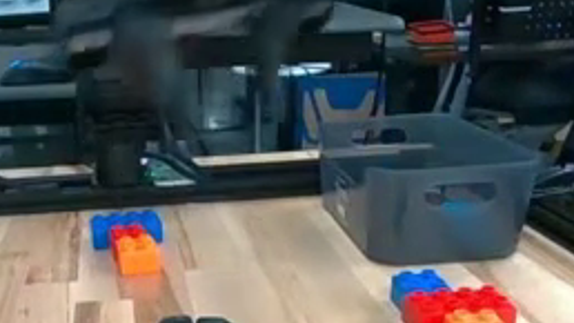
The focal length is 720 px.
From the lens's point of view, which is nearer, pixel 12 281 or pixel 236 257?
pixel 12 281

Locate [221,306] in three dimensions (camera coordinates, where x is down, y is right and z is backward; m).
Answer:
(0.107, -0.049, -0.535)

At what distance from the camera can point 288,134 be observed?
3675mm

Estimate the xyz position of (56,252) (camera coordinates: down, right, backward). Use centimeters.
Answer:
(8.1, -20.5, -62.1)

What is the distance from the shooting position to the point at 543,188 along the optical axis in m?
0.728

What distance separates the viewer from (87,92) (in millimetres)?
703

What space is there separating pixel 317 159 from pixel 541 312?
363 mm

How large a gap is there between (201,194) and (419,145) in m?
0.221

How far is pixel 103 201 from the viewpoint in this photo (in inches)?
29.08

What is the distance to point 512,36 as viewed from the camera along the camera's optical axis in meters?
2.523

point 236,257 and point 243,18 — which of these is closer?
point 243,18

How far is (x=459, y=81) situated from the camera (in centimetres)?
269.9

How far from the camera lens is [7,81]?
1143 mm

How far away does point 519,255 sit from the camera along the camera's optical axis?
0.641m

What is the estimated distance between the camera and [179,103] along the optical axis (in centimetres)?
43.5

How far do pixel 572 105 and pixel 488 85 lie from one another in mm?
361

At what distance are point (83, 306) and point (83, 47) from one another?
0.205 metres

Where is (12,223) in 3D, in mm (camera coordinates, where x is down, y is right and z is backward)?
(61, -274, -688)

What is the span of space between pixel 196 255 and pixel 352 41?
1.983ft

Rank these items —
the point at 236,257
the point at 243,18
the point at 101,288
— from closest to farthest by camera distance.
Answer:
the point at 243,18
the point at 101,288
the point at 236,257

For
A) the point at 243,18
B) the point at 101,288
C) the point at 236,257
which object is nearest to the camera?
the point at 243,18

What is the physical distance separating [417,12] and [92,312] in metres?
2.722
